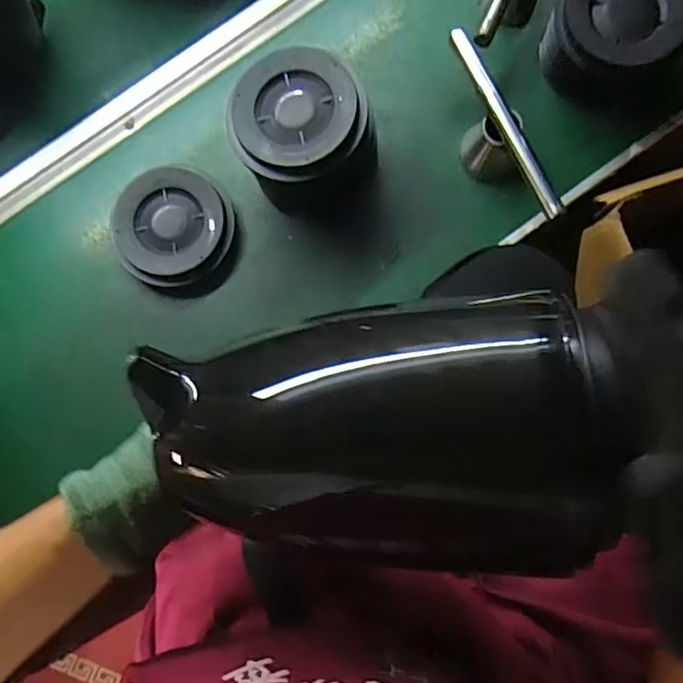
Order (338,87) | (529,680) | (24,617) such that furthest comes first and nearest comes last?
(338,87) → (529,680) → (24,617)

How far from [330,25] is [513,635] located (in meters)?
0.598

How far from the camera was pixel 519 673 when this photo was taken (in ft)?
1.333

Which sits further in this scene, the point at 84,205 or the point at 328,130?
the point at 84,205

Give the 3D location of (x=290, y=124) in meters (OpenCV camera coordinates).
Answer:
(-0.044, -0.188, 0.507)

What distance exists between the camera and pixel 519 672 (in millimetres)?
407

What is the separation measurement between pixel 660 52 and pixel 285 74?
1.074 feet

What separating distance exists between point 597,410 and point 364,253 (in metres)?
0.366

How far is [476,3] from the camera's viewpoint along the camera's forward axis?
0.597 metres

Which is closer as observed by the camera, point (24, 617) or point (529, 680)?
point (24, 617)

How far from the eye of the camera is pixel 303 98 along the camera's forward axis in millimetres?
507

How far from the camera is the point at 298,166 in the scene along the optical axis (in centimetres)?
49.5

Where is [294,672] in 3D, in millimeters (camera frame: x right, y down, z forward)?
(-23, 163, 288)

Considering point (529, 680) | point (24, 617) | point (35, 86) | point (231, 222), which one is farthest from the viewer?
point (35, 86)

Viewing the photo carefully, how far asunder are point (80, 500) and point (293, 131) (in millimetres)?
351

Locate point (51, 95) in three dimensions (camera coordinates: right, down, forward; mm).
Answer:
(-328, -278, 661)

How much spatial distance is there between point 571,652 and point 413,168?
0.456 m

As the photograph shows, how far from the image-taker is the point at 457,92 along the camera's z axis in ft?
1.998

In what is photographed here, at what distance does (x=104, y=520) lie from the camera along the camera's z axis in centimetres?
29.1

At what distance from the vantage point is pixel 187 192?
58.2cm

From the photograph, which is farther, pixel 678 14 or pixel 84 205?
pixel 84 205

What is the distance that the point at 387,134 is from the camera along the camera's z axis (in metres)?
0.612

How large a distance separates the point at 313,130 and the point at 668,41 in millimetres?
322
